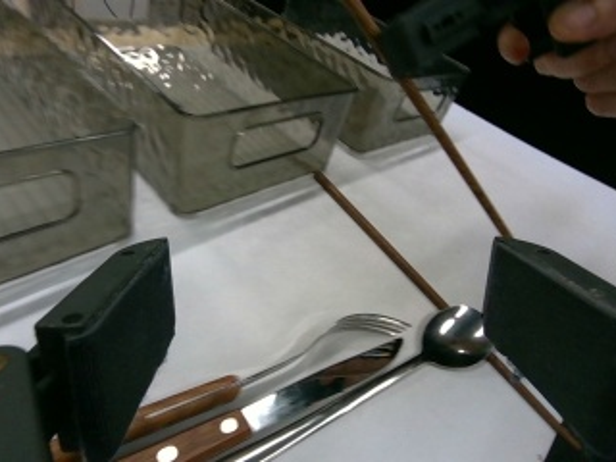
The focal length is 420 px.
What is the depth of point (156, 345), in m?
0.088
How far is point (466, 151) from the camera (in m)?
0.467
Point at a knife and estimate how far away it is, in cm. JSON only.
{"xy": [249, 422], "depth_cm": 18.4}
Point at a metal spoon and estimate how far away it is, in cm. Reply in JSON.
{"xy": [457, 345], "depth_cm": 24.3}
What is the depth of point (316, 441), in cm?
19.3
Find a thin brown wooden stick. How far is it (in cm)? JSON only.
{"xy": [409, 85], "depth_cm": 20.5}
